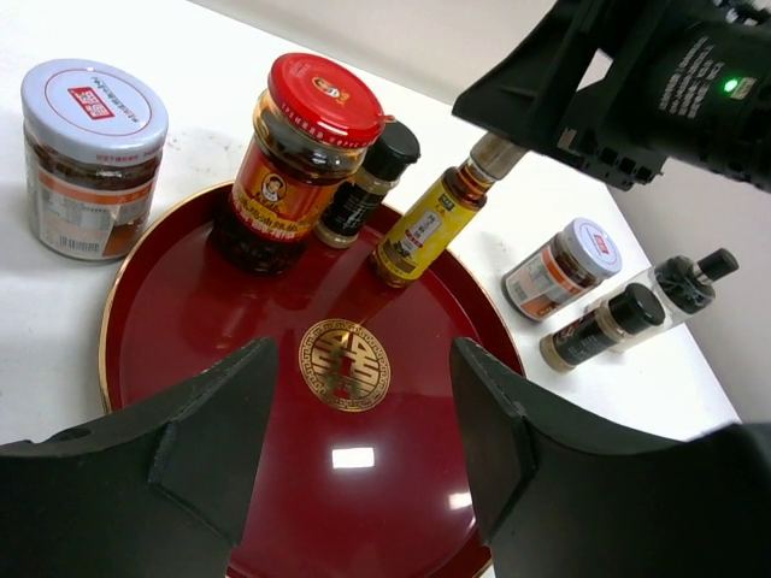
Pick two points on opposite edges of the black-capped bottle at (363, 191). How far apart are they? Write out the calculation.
Physical size ≈ 10.8 cm
Edges: (325, 243), (410, 131)
Size in the image = √((410 - 325)² + (243 - 131)²) = 141 px
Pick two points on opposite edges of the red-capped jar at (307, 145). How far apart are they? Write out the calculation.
Physical size ≈ 13.8 cm
Edges: (257, 271), (339, 67)
Size in the image = √((339 - 257)² + (271 - 67)²) = 220 px
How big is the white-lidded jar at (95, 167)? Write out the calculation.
Physical size ≈ 10.5 cm
Edges: (95, 62), (95, 259)
Size in the image = 259 - 62 = 197 px
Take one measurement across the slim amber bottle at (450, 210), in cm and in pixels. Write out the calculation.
Physical size ≈ 3.7 cm
Edges: (427, 190), (466, 225)
Size in the image = √((466 - 427)² + (225 - 190)²) = 52 px
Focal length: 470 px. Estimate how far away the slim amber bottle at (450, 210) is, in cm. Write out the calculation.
Depth = focal length · physical size / size in the image = 470 · 3.7 / 52 = 33.4 cm
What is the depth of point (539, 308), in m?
0.451
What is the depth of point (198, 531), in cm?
8.8
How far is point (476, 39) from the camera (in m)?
0.586
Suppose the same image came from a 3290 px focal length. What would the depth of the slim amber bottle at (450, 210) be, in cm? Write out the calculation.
Depth = focal length · physical size / size in the image = 3290 · 3.7 / 52 = 234.1 cm
